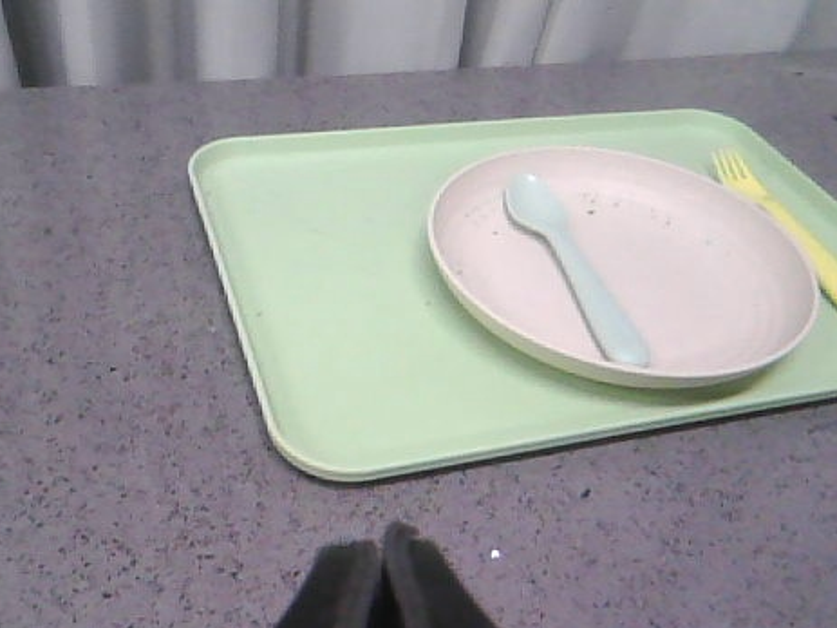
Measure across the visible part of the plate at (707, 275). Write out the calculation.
Actual size ≈ 19.4 cm
Edges: (428, 217), (814, 320)
Apparent size = sqrt((814 - 428)^2 + (320 - 217)^2) = 400 px
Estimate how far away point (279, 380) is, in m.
0.400
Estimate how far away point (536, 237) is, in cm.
49.2
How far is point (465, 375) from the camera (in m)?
0.415
